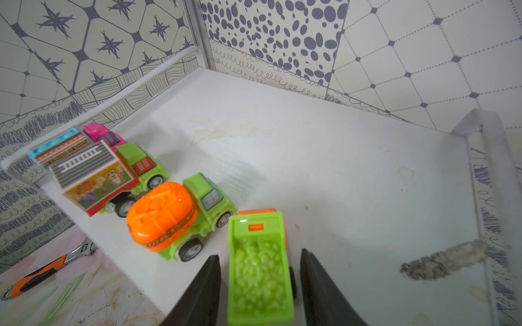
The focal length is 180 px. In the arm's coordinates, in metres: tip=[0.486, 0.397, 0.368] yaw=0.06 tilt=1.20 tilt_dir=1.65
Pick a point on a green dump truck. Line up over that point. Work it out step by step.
Green dump truck: at (258, 268)
Where the gripper would land: (259, 263)
Gap right in the image ≈ 0.000 m
Gap up in the image ≈ -0.006 m
Image right, in the arm's axes = (cos(yaw), sin(yaw)) = (cos(0.06), sin(0.06)) = (0.998, 0.060)
Image up, in the arm's axes = (-sin(yaw), cos(yaw)) = (-0.060, 0.998)
Move = gap right × image right + gap up × image up = 0.000 × (0.998, 0.060) + (-0.006) × (-0.060, 0.998) = (0.000, -0.006) m
Target = tip + move = (0.486, 0.397) + (0.000, -0.006) = (0.486, 0.391) m
Distance to move = √(0.000² + (-0.006)²) = 0.006 m
Lined up already (within 0.02 m)? 0.006 < 0.02, so yes
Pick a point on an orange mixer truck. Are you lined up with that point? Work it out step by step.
Orange mixer truck: at (169, 214)
Where the gripper would land: (259, 263)
Gap right in the image ≈ -0.042 m
Gap up in the image ≈ 0.013 m
Image right, in the arm's axes = (cos(yaw), sin(yaw)) = (cos(0.06), sin(0.06)) = (0.998, 0.060)
Image up, in the arm's axes = (-sin(yaw), cos(yaw)) = (-0.060, 0.998)
Move = gap right × image right + gap up × image up = -0.042 × (0.998, 0.060) + 0.013 × (-0.060, 0.998) = (-0.043, 0.010) m
Target = tip + move = (0.486, 0.397) + (-0.043, 0.010) = (0.443, 0.407) m
Distance to move = √((-0.043)² + 0.010²) = 0.044 m
Lined up (within 0.02 m)? 0.044 ≥ 0.02, so no
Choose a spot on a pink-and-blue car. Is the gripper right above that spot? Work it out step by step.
Pink-and-blue car: at (71, 138)
Where the gripper would land: (259, 263)
Gap right in the image ≈ -0.130 m
Gap up in the image ≈ 0.066 m
Image right, in the arm's axes = (cos(yaw), sin(yaw)) = (cos(0.06), sin(0.06)) = (0.998, 0.060)
Image up, in the arm's axes = (-sin(yaw), cos(yaw)) = (-0.060, 0.998)
Move = gap right × image right + gap up × image up = -0.130 × (0.998, 0.060) + 0.066 × (-0.060, 0.998) = (-0.134, 0.058) m
Target = tip + move = (0.486, 0.397) + (-0.134, 0.058) = (0.352, 0.455) m
Distance to move = √((-0.134)² + 0.058²) = 0.146 m
Lined up (within 0.02 m)? 0.146 ≥ 0.02, so no
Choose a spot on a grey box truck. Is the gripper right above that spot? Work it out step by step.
Grey box truck: at (93, 174)
Where the gripper would land: (259, 263)
Gap right in the image ≈ -0.090 m
Gap up in the image ≈ 0.033 m
Image right, in the arm's axes = (cos(yaw), sin(yaw)) = (cos(0.06), sin(0.06)) = (0.998, 0.060)
Image up, in the arm's axes = (-sin(yaw), cos(yaw)) = (-0.060, 0.998)
Move = gap right × image right + gap up × image up = -0.090 × (0.998, 0.060) + 0.033 × (-0.060, 0.998) = (-0.092, 0.028) m
Target = tip + move = (0.486, 0.397) + (-0.092, 0.028) = (0.394, 0.425) m
Distance to move = √((-0.092)² + 0.028²) = 0.096 m
Lined up (within 0.02 m)? 0.096 ≥ 0.02, so no
